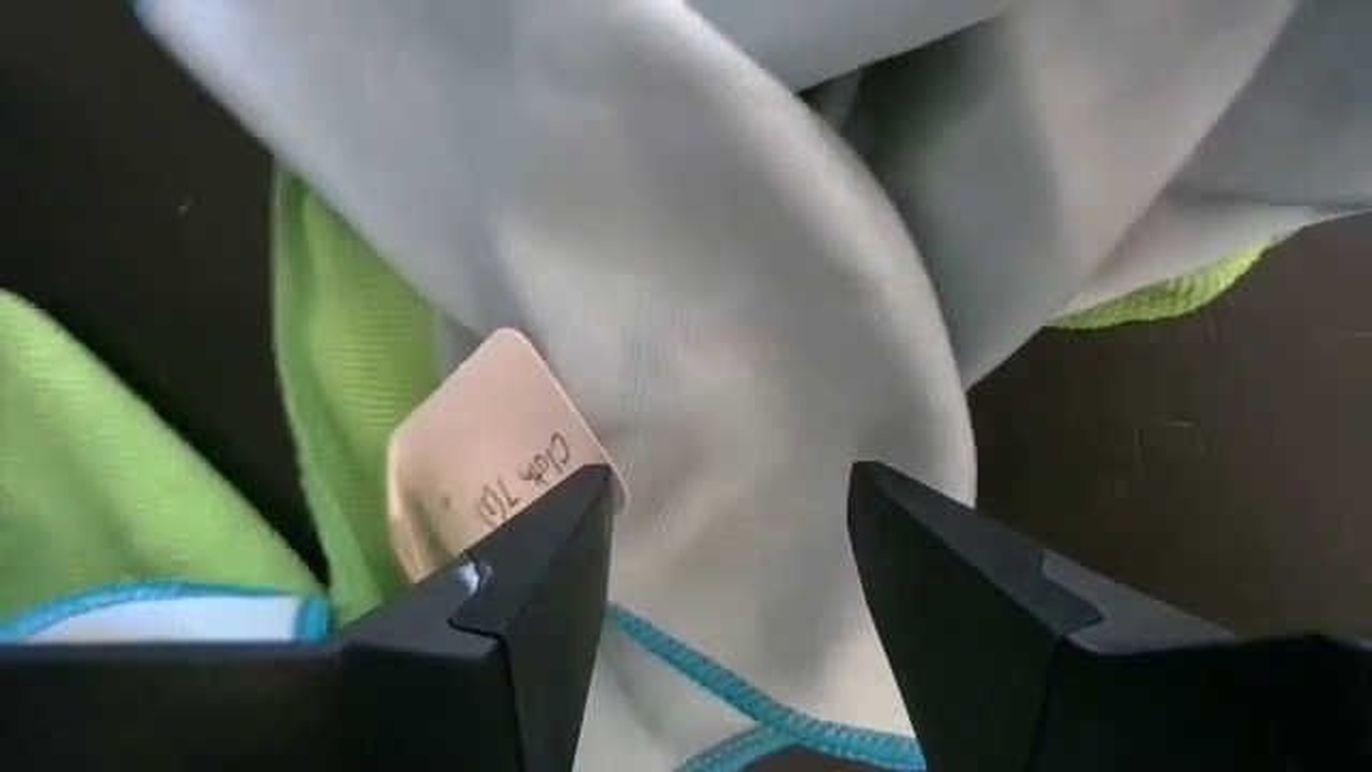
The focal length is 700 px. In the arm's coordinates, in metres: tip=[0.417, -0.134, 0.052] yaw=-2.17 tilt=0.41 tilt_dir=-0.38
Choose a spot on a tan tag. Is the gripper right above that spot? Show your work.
Tan tag: pixel (494, 440)
Where the gripper would land: (750, 497)
Error right in the picture ≈ -0.044 m
Error up in the picture ≈ 0.009 m
Picture right, in the arm's axes = (cos(yaw), sin(yaw)) = (cos(-2.17), sin(-2.17)) = (-0.564, -0.826)
Picture up, in the arm's axes = (-sin(yaw), cos(yaw)) = (0.826, -0.564)
Move = error right × picture right + error up × picture up = -0.044 × (-0.564, -0.826) + 0.009 × (0.826, -0.564) = (0.032, 0.031) m
New position = tip + move = (0.417, -0.134) + (0.032, 0.031) = (0.449, -0.103) m
Distance to move = √(0.032² + 0.031²) = 0.045 m
Lined up (within 0.02 m)? 0.045 ≥ 0.02, so no
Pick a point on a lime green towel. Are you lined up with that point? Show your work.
Lime green towel: pixel (121, 511)
Where the gripper would land: (750, 497)
Error right in the picture ≈ -0.137 m
Error up in the picture ≈ -0.008 m
Picture right, in the arm's axes = (cos(yaw), sin(yaw)) = (cos(-2.17), sin(-2.17)) = (-0.564, -0.826)
Picture up, in the arm's axes = (-sin(yaw), cos(yaw)) = (0.826, -0.564)
Move = error right × picture right + error up × picture up = -0.137 × (-0.564, -0.826) + (-0.008) × (0.826, -0.564) = (0.071, 0.118) m
New position = tip + move = (0.417, -0.134) + (0.071, 0.118) = (0.488, -0.016) m
Distance to move = √(0.071² + 0.118²) = 0.138 m
Lined up (within 0.02 m)? 0.138 ≥ 0.02, so no
